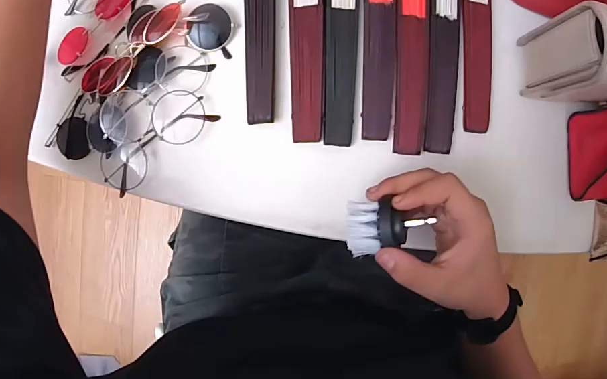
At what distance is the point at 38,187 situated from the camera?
3.524ft

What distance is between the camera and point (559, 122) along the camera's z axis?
37.4 cm

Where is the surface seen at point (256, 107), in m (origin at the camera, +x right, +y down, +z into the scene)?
(-0.043, -0.076, 0.376)

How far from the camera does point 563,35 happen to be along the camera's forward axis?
0.27 m

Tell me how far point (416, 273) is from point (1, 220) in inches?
12.36

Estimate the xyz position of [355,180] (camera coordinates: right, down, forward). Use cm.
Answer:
(4.8, -0.8, 38.4)

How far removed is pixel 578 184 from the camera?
14.10 inches

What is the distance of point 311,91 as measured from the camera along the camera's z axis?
0.38m

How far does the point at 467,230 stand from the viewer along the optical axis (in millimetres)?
305

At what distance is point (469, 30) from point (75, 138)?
1.393ft

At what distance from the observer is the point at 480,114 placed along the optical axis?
371mm

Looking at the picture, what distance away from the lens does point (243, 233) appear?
0.51 m

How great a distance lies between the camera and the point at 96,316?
1.11m

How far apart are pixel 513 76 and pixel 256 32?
26.7 cm

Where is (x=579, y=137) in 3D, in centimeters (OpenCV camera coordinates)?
(29.0, -4.1, 35.7)

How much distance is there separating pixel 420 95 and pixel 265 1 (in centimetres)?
17.7

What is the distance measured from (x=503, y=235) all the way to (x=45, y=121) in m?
0.51
